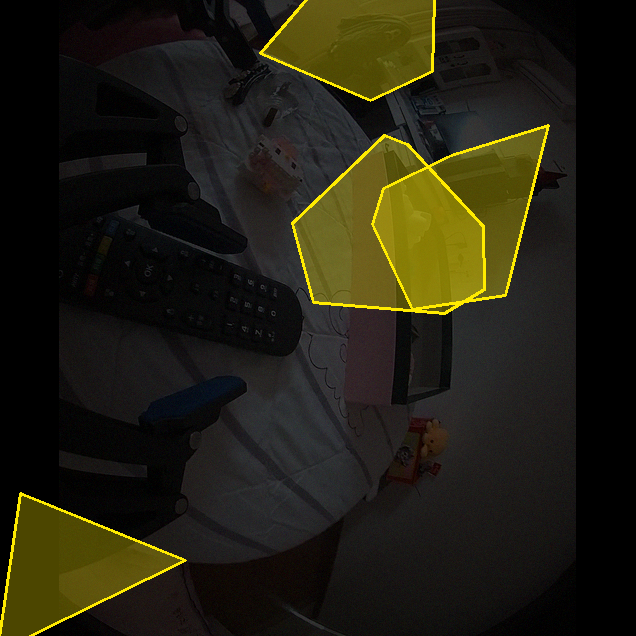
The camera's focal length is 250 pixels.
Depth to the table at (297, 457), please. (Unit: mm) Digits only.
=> 155
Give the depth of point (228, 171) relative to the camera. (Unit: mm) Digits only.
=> 134
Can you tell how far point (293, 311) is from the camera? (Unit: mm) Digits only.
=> 151
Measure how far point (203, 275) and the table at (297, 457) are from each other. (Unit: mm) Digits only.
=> 137
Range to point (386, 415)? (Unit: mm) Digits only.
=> 269
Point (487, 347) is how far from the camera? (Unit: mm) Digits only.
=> 968
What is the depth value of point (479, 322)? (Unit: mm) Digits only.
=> 1020
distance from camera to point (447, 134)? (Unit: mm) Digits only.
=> 1067
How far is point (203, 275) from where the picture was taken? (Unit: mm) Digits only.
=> 109
